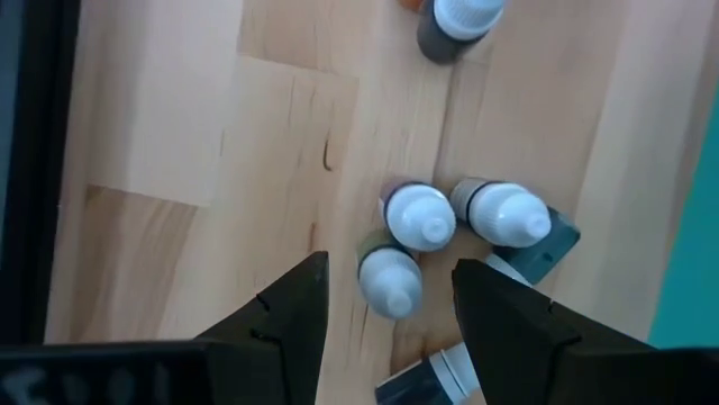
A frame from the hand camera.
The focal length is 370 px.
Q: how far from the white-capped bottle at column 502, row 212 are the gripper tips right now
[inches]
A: 1.4 in
